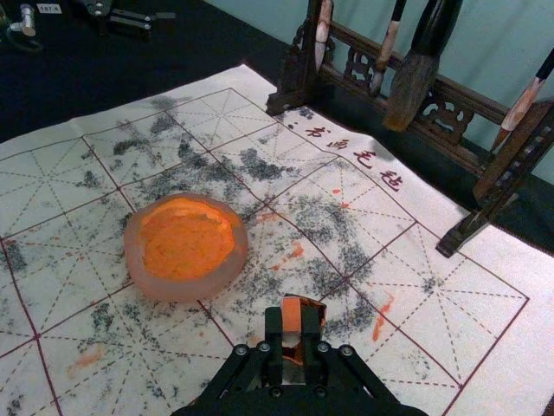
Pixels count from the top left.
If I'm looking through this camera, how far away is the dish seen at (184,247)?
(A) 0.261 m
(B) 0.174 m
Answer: A
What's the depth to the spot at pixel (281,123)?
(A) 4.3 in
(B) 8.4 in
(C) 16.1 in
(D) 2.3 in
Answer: C
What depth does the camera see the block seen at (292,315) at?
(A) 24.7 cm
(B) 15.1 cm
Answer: B
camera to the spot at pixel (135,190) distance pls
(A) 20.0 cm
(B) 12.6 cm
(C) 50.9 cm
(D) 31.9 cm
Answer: D
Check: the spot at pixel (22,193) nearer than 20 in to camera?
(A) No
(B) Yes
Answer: B
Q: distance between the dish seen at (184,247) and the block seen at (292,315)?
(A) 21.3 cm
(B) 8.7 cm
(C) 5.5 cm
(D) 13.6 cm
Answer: D
